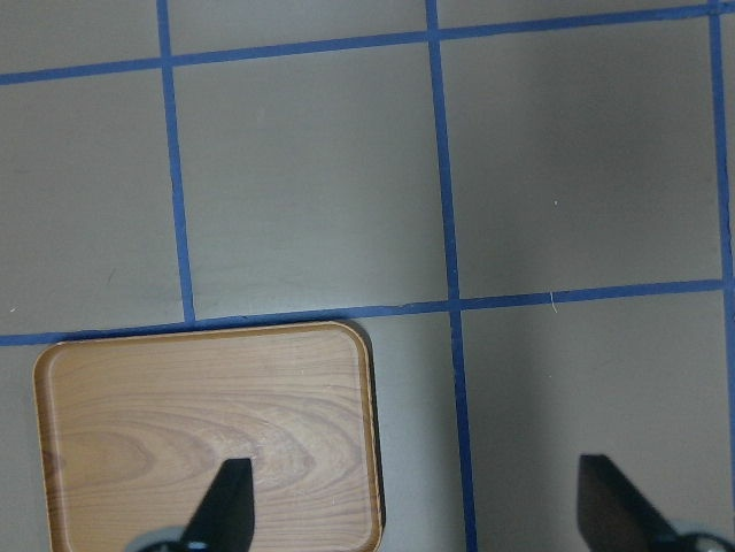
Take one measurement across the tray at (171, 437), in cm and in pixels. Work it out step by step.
Real size ≈ 31.8 cm
Opposite edges: (41, 460), (378, 434)
Size in pixels = √((378 - 41)² + (460 - 434)²) = 338 px
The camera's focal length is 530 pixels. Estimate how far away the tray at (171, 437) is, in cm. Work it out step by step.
Distance = focal length · real size / size in pixels = 530 · 31.8 / 338 = 49.9 cm
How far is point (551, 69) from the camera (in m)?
0.472
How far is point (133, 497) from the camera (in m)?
0.497
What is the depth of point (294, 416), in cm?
48.9
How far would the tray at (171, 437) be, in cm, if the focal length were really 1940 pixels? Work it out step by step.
Distance = focal length · real size / size in pixels = 1940 · 31.8 / 338 = 182.5 cm
